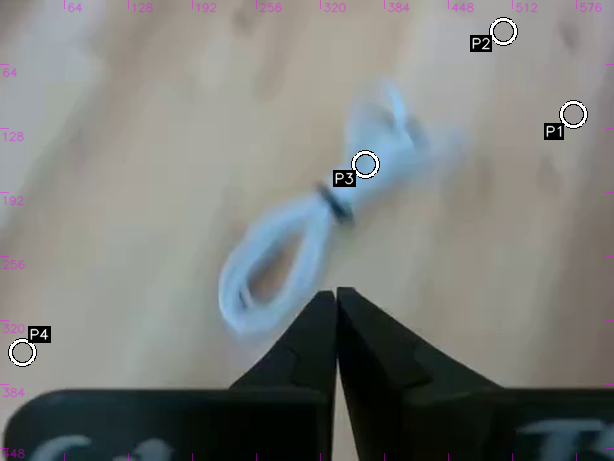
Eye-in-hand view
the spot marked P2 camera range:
20.2 cm.
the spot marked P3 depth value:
18.0 cm.
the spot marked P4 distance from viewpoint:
15.9 cm.
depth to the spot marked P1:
18.6 cm.
